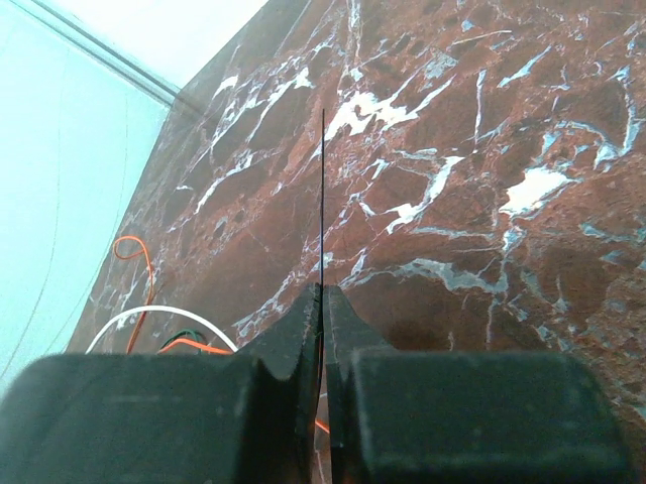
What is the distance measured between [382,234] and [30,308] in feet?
1.851

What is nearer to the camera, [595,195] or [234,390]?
[234,390]

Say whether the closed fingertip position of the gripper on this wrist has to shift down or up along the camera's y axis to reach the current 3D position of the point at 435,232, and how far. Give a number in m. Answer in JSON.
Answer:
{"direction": "up", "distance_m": 0.023}

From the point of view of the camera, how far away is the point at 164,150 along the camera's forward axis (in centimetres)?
56.3

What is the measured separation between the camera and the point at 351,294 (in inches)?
6.72

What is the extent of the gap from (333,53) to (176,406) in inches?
11.66

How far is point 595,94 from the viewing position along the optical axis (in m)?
0.127

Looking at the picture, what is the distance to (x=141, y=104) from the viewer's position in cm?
68.9

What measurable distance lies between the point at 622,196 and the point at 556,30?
0.259 ft

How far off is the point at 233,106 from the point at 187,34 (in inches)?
10.74

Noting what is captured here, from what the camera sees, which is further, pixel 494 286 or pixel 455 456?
pixel 494 286

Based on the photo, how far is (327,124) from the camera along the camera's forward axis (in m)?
0.248

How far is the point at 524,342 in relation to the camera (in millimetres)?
112

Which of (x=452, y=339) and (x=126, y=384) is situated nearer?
(x=126, y=384)

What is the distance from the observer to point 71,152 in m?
0.600

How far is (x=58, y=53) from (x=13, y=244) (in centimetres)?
30.7

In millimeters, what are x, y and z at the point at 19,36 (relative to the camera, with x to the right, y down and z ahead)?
(-452, -308, 580)

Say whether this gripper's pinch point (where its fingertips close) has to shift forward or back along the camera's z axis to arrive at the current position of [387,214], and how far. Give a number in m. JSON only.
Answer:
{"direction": "forward", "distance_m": 0.027}

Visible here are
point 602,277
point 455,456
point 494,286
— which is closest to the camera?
point 455,456

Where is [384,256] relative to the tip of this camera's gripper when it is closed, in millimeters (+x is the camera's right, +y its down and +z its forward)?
(30, -13, 18)

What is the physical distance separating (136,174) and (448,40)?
60.3 cm

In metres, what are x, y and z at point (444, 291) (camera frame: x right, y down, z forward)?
(0.041, 0.016, 0.138)

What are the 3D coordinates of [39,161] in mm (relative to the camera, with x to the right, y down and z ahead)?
(-415, -121, 569)

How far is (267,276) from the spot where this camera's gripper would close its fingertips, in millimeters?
81

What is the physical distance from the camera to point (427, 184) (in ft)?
0.542

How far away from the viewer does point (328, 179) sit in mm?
221

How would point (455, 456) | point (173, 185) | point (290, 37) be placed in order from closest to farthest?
point (455, 456), point (290, 37), point (173, 185)
